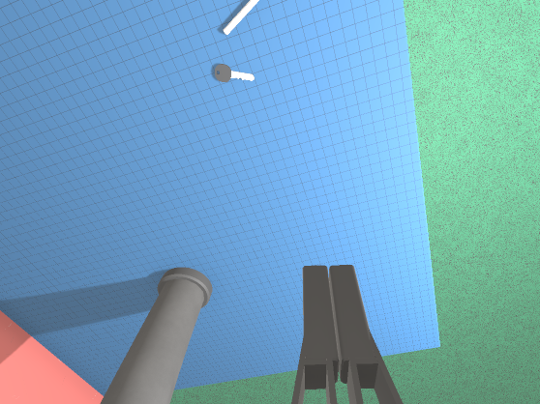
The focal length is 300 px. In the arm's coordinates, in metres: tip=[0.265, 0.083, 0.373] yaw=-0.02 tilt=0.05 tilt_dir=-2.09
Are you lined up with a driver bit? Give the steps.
Driver bit: pixel (249, 6)
Going straight down, the gripper lands at: (313, 109)
Error right in the picture: about -0.069 m
Error up in the picture: about 0.108 m
Picture right, in the arm's axes = (cos(yaw), sin(yaw)) = (cos(-0.02), sin(-0.02)) = (1.000, -0.020)
Picture up, in the arm's axes = (-sin(yaw), cos(yaw)) = (0.020, 1.000)
Move = error right * picture right + error up * picture up = -0.069 * (1.000, -0.020) + 0.108 * (0.020, 1.000) = (-0.067, 0.109) m
Target = tip + move = (0.265, 0.083) + (-0.067, 0.109) = (0.198, 0.192) m
Distance to move = sqrt((-0.067)^2 + 0.109^2) = 0.128 m
Lined up (within 0.02 m)? 0.128 >= 0.02, so no
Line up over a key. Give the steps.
Key: pixel (230, 74)
Going straight down, the gripper lands at: (313, 109)
Error right in the picture: about -0.098 m
Error up in the picture: about 0.041 m
Picture right, in the arm's axes = (cos(yaw), sin(yaw)) = (cos(-0.02), sin(-0.02)) = (1.000, -0.020)
Picture up, in the arm's axes = (-sin(yaw), cos(yaw)) = (0.020, 1.000)
Move = error right * picture right + error up * picture up = -0.098 * (1.000, -0.020) + 0.041 * (0.020, 1.000) = (-0.097, 0.043) m
Target = tip + move = (0.265, 0.083) + (-0.097, 0.043) = (0.168, 0.126) m
Distance to move = sqrt((-0.097)^2 + 0.043^2) = 0.106 m
Lined up before moving (within 0.02 m)? 0.106 >= 0.02, so no
